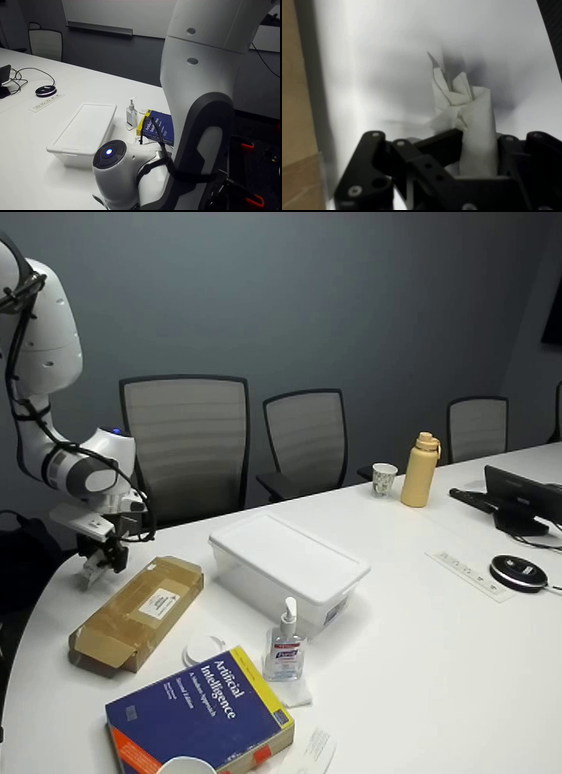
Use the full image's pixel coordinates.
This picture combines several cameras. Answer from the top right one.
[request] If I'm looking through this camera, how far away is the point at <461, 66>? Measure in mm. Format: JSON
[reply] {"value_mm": 177}
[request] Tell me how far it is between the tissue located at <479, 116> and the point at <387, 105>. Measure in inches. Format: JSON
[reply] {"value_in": 3}
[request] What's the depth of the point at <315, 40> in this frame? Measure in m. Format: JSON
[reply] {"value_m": 0.15}
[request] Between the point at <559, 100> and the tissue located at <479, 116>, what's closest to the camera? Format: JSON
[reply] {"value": "tissue located at <479, 116>"}
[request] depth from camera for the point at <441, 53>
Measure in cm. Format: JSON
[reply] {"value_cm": 17}
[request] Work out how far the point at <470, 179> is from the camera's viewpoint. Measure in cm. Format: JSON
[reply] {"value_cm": 9}
